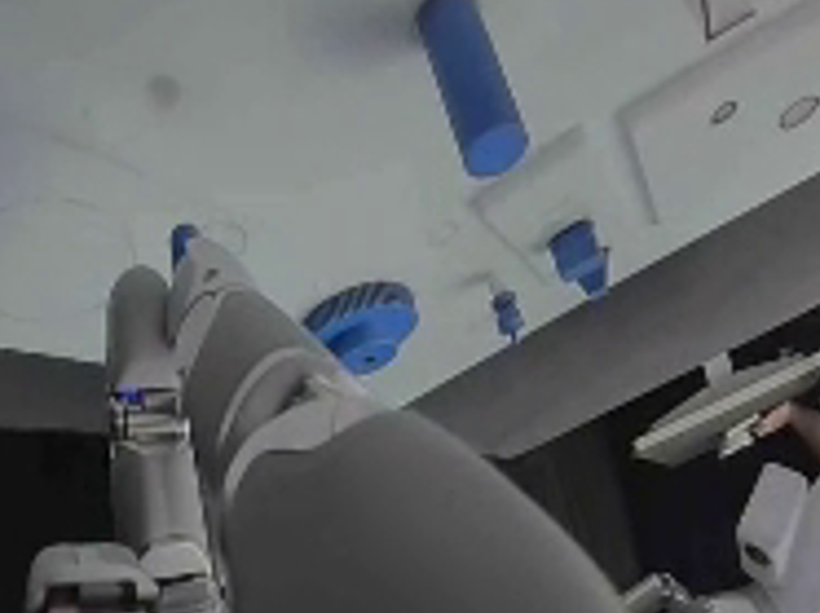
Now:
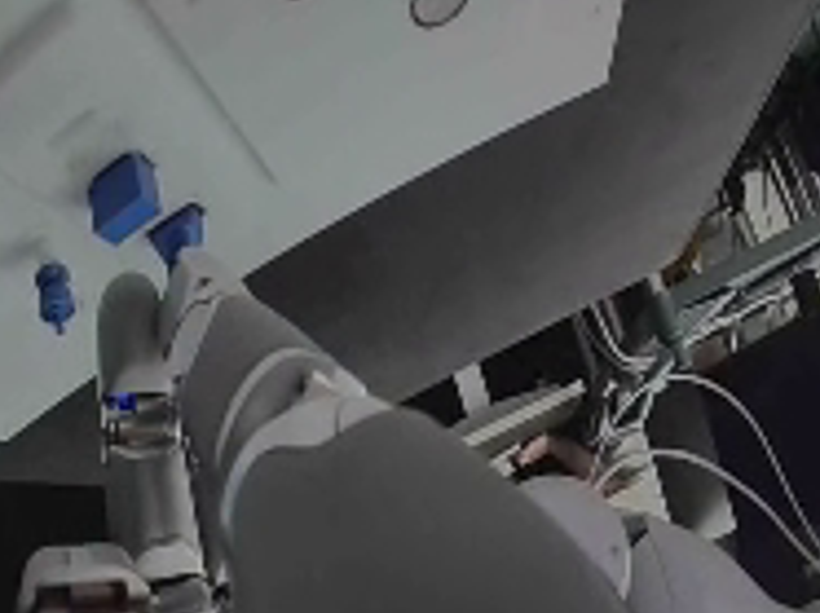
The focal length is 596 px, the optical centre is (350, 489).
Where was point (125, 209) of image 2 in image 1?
[576, 258]
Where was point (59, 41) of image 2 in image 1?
[567, 153]
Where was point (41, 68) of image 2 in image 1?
[551, 169]
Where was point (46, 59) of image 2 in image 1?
[556, 164]
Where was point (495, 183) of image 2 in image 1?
[798, 209]
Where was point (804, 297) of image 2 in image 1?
out of view
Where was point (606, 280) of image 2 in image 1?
out of view
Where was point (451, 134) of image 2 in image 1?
[779, 185]
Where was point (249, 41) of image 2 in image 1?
[678, 150]
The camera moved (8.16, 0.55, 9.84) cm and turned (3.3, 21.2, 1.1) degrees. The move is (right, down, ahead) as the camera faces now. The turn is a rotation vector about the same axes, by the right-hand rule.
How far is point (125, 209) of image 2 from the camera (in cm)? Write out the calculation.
Match in image 1: (576, 258)
Lens distortion: too large to triangulate
Depth ≈ 18.3 cm
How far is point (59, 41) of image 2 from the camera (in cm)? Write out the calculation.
Match in image 1: (567, 153)
Lens distortion: too large to triangulate
Depth ≈ 13.7 cm
